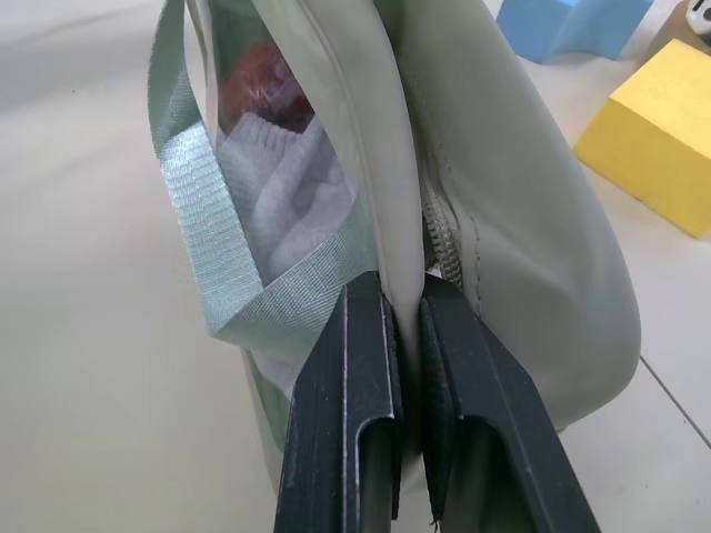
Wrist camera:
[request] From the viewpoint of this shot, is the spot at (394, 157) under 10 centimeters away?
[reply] yep
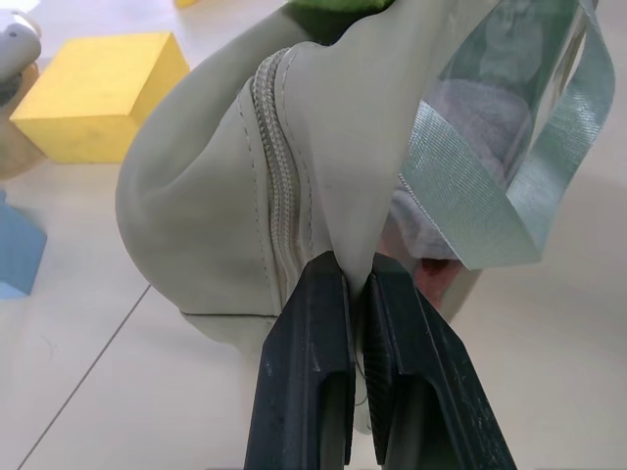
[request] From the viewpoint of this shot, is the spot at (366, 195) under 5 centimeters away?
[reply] nope
